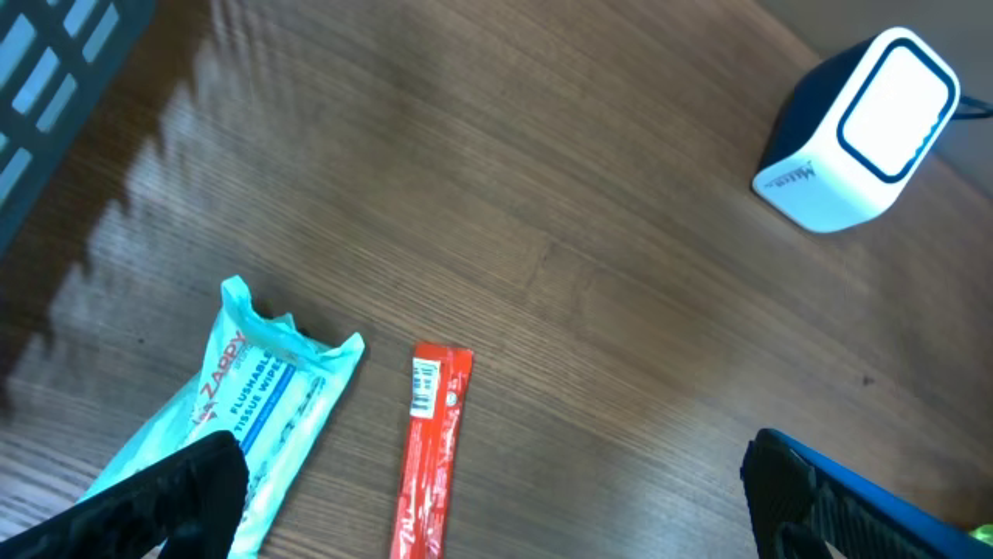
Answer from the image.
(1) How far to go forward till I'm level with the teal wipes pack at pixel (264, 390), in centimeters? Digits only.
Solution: 12.3
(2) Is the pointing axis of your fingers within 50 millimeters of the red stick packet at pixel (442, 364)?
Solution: No
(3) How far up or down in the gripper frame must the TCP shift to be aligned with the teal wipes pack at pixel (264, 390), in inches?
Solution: down: 3.2
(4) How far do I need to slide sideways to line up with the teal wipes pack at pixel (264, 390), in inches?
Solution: left: 4.4
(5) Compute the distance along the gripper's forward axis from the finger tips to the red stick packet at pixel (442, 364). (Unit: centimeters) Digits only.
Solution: 17.4
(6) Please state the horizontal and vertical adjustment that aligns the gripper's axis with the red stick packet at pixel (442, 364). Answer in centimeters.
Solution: left: 3.2 and down: 10.2
